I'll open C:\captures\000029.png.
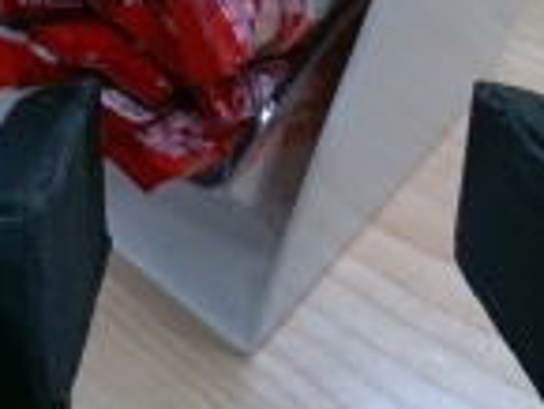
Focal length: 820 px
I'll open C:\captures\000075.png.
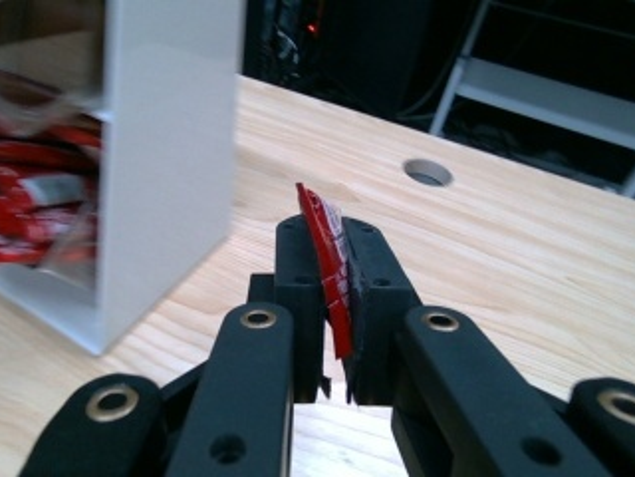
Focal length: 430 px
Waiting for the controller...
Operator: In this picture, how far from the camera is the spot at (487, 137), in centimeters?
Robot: 197.1cm
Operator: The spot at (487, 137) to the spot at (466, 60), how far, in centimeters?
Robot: 45.8cm
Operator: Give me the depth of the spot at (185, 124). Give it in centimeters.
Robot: 21.2cm
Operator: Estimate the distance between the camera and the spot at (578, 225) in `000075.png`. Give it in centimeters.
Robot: 40.8cm
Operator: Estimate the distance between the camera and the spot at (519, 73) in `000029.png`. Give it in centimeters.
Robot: 26.8cm
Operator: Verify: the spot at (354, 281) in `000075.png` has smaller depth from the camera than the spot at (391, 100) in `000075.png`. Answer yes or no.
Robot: Yes
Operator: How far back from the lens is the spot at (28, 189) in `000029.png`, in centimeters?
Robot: 7.7cm
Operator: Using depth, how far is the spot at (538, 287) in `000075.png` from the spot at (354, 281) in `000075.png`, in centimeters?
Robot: 29.3cm
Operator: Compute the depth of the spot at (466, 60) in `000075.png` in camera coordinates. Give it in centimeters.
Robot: 161.7cm
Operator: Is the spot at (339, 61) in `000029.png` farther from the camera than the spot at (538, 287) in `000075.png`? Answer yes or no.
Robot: No
